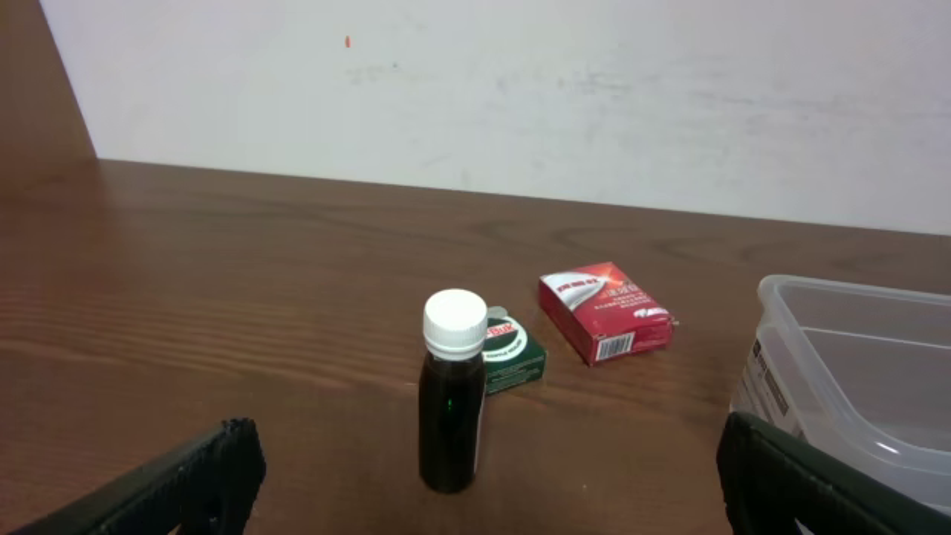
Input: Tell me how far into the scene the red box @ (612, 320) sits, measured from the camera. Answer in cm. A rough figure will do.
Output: Its depth is about 35cm.
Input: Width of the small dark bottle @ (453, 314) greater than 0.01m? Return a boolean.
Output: True
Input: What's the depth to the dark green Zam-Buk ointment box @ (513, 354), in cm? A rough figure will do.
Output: Roughly 32cm.
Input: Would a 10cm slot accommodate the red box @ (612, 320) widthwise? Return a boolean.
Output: True
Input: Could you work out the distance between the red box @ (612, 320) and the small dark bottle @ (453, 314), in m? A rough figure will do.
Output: Estimated: 0.18m.
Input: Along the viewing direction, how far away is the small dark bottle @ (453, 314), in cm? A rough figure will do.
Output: About 21cm.
